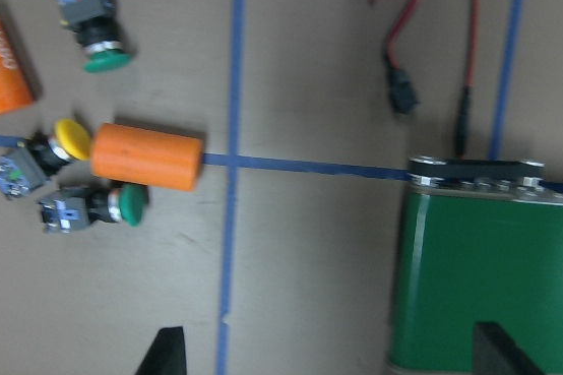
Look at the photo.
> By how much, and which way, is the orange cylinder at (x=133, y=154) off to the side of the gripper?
left by 138 mm
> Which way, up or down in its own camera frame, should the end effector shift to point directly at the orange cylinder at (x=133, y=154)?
up
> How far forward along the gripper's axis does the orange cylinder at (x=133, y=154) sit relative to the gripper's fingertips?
222 mm
